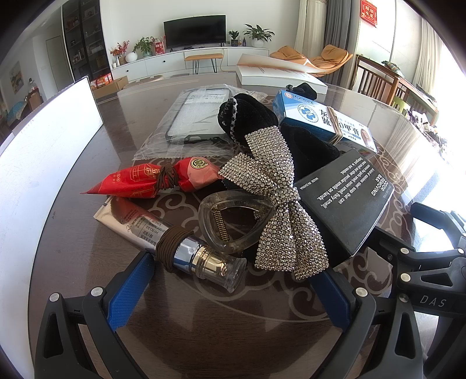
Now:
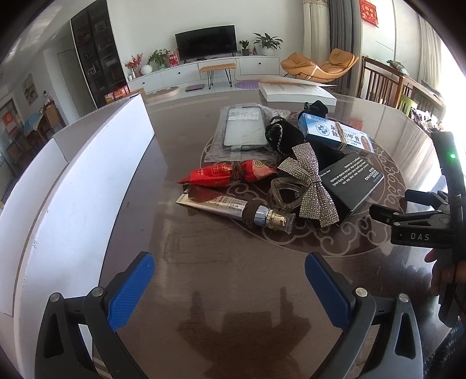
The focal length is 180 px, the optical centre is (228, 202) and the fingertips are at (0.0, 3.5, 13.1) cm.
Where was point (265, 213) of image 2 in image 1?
[191, 253]
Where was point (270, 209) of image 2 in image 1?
[200, 247]
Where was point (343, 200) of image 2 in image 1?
[339, 235]
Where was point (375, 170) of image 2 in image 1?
[383, 178]
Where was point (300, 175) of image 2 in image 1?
[257, 187]
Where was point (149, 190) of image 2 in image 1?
[76, 197]
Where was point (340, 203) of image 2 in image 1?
[334, 241]
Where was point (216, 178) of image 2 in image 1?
[135, 186]
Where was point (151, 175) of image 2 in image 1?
[82, 178]
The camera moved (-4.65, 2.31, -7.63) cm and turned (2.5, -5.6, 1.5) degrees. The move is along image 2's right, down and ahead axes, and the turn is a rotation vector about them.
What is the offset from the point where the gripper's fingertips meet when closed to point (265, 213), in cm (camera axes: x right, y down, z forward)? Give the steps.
Same point in image 1: (191, 253)
Lens distortion: small
Corrected for the turn = (191, 253) rotated by (-2.5, 5.6, -1.5) degrees = (210, 261)
Shift in x = 210 - 265 = -55 px
Pixels from centre = 210 - 228 = -18 px
Depth = (focal length · move right - pixels from centre · move ahead) / shift = (180 · (-4.65) - (-18) · (-7.63)) / (-55) = (-837 - 137.34) / (-55) = -974.34 / (-55) = 17.7 cm
Right of the camera = (x - centre x) · depth / focal length = (265 - 228) · 17.7 / 180 = 3.6 cm
Down from the camera = (y - centre y) · depth / focal length = (213 - 202) · 17.7 / 180 = 1.1 cm
Offset = (right, down, depth) - fingertips = (3.6, 1.1, 17.7) - (0.0, 3.5, 13.1) = (3.6, -2.4, 4.6) cm
Would the fingertips close on that exact spot? no
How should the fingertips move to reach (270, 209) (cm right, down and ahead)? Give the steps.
Same point in image 1: (200, 247)
Lens distortion: small
Corrected for the turn = (200, 247) rotated by (-2.5, 5.6, -1.5) degrees = (219, 255)
Shift in x = 219 - 270 = -51 px
Pixels from centre = 219 - 228 = -9 px
Depth = (focal length · move right - pixels from centre · move ahead) / shift = (180 · (-4.65) - (-9) · (-7.63)) / (-51) = (-837 - 68.67) / (-51) = -905.67 / (-51) = 17.8 cm
Right of the camera = (x - centre x) · depth / focal length = (270 - 228) · 17.8 / 180 = 4.2 cm
Down from the camera = (y - centre y) · depth / focal length = (209 - 202) · 17.8 / 180 = 0.7 cm
Offset = (right, down, depth) - fingertips = (4.2, 0.7, 17.8) - (0.0, 3.5, 13.1) = (4.2, -2.8, 4.7) cm
Would the fingertips close on that exact spot? no
